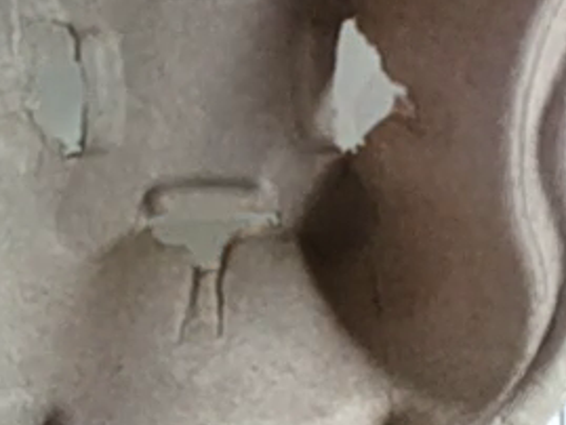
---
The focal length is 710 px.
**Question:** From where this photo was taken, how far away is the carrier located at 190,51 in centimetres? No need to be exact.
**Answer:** 11 cm

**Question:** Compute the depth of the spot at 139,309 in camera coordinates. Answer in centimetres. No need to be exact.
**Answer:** 10 cm

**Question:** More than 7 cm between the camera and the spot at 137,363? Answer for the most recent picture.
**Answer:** yes

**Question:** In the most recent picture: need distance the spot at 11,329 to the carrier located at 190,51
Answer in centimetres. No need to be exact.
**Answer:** 5 cm

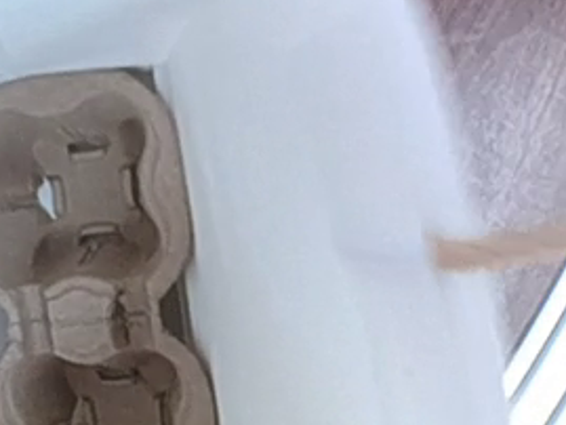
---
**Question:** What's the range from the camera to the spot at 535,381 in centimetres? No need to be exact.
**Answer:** 37 cm

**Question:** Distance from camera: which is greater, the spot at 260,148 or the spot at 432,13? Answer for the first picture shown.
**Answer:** the spot at 260,148

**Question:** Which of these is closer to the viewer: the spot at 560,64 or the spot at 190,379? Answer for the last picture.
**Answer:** the spot at 190,379

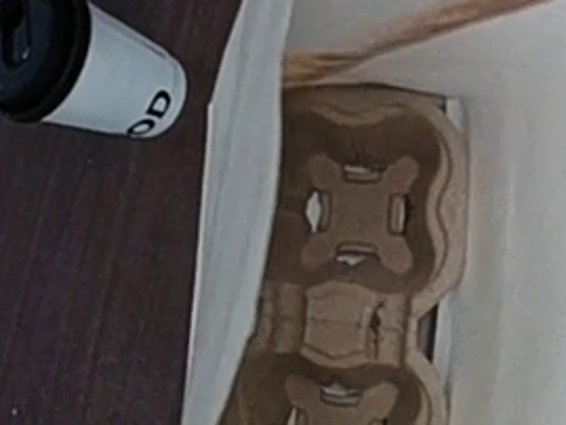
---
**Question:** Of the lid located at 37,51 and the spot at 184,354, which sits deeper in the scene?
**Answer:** the spot at 184,354

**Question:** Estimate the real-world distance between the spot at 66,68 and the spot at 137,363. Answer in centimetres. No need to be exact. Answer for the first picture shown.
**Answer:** 5 cm

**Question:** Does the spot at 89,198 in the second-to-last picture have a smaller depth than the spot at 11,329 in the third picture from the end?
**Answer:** no

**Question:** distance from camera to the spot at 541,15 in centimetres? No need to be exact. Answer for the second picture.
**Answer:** 36 cm

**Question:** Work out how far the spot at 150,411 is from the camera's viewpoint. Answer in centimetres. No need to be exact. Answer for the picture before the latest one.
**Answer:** 34 cm

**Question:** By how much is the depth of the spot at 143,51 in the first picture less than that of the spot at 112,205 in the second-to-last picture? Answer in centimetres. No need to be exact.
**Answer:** 23 cm

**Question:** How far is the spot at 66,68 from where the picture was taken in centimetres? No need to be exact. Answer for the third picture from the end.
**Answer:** 10 cm

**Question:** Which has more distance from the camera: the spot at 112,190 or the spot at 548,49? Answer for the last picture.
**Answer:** the spot at 112,190

